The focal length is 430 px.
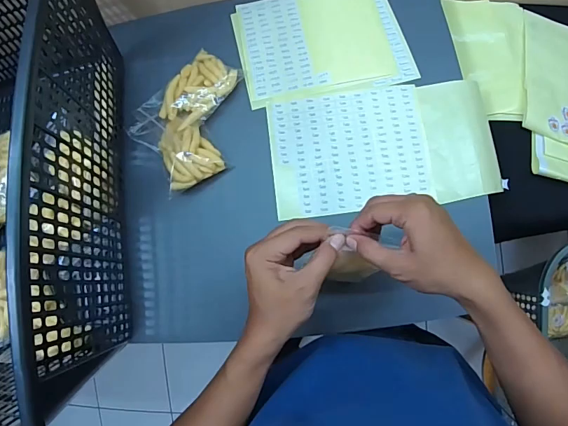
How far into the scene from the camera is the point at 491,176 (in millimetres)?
541

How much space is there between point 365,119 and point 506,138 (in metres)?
0.245

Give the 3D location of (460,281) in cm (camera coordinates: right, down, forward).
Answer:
(14.9, 5.9, 34.1)

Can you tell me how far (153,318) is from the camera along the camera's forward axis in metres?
0.548

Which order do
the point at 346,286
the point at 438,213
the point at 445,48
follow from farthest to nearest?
1. the point at 445,48
2. the point at 346,286
3. the point at 438,213

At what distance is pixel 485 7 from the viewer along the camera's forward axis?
61.5 centimetres

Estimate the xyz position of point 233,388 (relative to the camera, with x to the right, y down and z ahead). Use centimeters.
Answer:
(-4.7, 16.8, 38.6)

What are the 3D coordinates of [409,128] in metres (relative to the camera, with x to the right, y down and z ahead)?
(0.167, -0.111, 0.547)

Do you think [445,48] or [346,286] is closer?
[346,286]

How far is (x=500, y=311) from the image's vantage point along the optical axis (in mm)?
334

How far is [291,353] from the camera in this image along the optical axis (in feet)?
1.553

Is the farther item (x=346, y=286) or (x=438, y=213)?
(x=346, y=286)

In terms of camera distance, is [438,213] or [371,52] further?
[371,52]

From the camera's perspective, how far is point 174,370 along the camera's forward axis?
1396mm

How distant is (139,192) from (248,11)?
0.309 metres

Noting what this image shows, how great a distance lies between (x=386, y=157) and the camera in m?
0.548

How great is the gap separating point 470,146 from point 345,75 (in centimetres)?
19.7

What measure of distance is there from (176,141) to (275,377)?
1.057ft

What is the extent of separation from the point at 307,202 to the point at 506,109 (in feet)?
1.168

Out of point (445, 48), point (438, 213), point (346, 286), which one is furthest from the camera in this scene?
point (445, 48)

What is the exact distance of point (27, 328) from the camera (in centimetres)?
25.0

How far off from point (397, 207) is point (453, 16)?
0.444 metres

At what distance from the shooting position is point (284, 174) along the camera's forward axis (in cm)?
56.1
